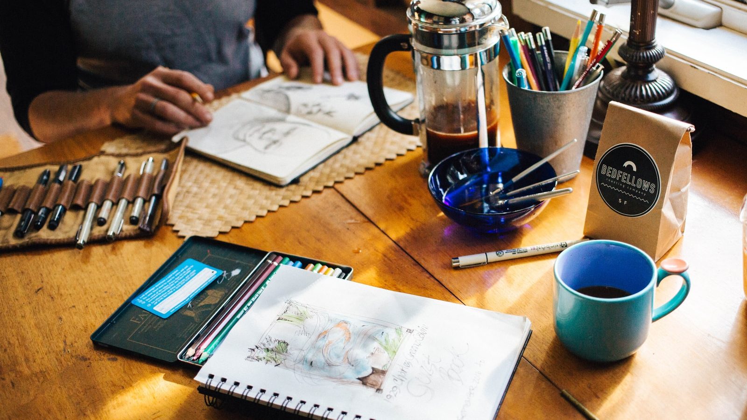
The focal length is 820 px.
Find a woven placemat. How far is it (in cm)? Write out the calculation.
Position in the image: (252, 196)
Opposite edges: (175, 198), (415, 137)
Span in the image = sqrt((415 - 175)^2 + (198 - 137)^2) = 248 px
Real span ≈ 29.1 cm
Depth = focal length * real span / span in the image = 820 * 29.1 / 248 = 96.2 cm
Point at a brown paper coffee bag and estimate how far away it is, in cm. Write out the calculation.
Position in the image: (640, 179)
Opposite edges: (636, 245), (644, 110)
Span in the image = sqrt((644 - 636)^2 + (245 - 110)^2) = 135 px
Real span ≈ 12.1 cm
Depth = focal length * real span / span in the image = 820 * 12.1 / 135 = 73.5 cm
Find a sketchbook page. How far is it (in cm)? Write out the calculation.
Position in the image: (264, 141)
Opposite edges: (176, 135), (349, 140)
Span in the image = sqrt((349 - 176)^2 + (140 - 135)^2) = 173 px
Real span ≈ 21.5 cm
Depth = focal length * real span / span in the image = 820 * 21.5 / 173 = 101.9 cm
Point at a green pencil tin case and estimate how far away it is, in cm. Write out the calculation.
Position in the image: (200, 305)
Opposite edges: (104, 346), (346, 265)
Span in the image = sqrt((346 - 104)^2 + (346 - 265)^2) = 255 px
Real span ≈ 24.3 cm
Depth = focal length * real span / span in the image = 820 * 24.3 / 255 = 78.1 cm
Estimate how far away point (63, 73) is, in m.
1.220
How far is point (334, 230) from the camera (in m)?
0.874
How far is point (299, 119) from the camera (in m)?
1.068
